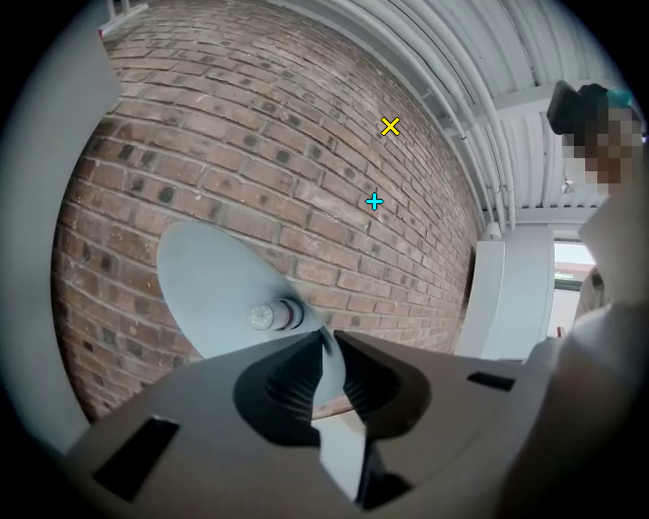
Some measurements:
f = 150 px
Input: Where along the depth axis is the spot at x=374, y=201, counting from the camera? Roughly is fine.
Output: approx. 46 cm
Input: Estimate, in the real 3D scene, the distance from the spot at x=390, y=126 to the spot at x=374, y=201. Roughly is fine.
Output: approx. 39 cm
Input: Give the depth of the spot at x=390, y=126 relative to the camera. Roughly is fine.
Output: approx. 49 cm
